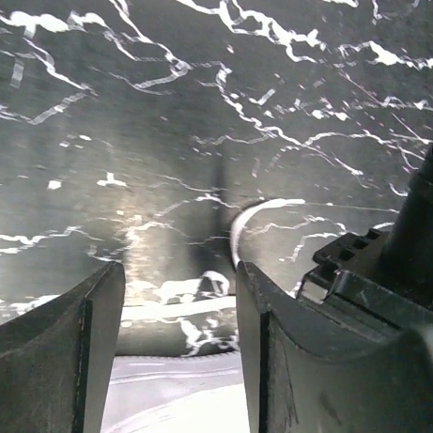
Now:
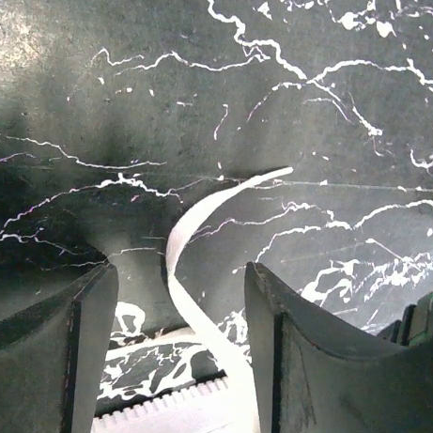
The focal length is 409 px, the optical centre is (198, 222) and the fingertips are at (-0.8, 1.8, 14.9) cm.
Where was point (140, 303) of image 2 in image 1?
[225, 273]
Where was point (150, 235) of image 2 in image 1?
[225, 230]
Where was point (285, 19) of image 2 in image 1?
[280, 117]
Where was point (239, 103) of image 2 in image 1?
[264, 158]
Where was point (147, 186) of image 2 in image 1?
[222, 201]
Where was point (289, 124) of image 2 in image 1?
[297, 168]
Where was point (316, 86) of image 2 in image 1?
[308, 148]
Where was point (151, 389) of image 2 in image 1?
[238, 344]
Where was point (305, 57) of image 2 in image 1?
[297, 134]
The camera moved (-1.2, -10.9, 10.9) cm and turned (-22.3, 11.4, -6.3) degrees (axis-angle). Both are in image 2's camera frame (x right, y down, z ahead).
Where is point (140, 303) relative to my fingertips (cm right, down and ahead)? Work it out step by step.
Match in image 1: (225, 273)
Lens distortion: small
Without the rotation = (225, 273) rotated by (22.3, -11.4, 6.3) degrees = (145, 109)
Parallax in y = 109 - 303 = -194 px
Pixels from centre = 109 - 222 = -113 px
Depth = (focal length × move down - pixels from centre × move ahead) / parallax = (409 × (-10.9) - (-113) × 10.9) / (-194) = (-4458.1 - (-1231.7)) / (-194) = -3226.4 / (-194) = 16.6 cm
Right of the camera = (x - centre x) × depth / focal length = (140 - 198) × 16.6 / 409 = -2.4 cm
Down from the camera = (y - centre y) × depth / focal length = (303 - 222) × 16.6 / 409 = 3.3 cm
Offset = (right, down, depth) - fingertips = (-2.4, 3.3, 16.6) - (-0.8, 1.8, 14.9) = (-1.6, 1.5, 1.7) cm
Is that point where the fingertips would close? no
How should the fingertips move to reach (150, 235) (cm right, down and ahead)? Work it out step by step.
Match in image 1: (225, 230)
Lens distortion: small
Without the rotation = (225, 230) rotated by (22.3, -11.4, 6.3) degrees = (150, 61)
Parallax in y = 61 - 235 = -174 px
Pixels from centre = 61 - 222 = -161 px
Depth = (focal length × move down - pixels from centre × move ahead) / parallax = (409 × (-10.9) - (-161) × 10.9) / (-174) = (-4458.1 - (-1754.9)) / (-174) = -2703.2 / (-174) = 15.5 cm
Right of the camera = (x - centre x) × depth / focal length = (150 - 198) × 15.5 / 409 = -1.8 cm
Down from the camera = (y - centre y) × depth / focal length = (235 - 222) × 15.5 / 409 = 0.5 cm
Offset = (right, down, depth) - fingertips = (-1.8, 0.5, 15.5) - (-0.8, 1.8, 14.9) = (-1.0, -1.3, 0.6) cm
Is that point where the fingertips would close? maybe
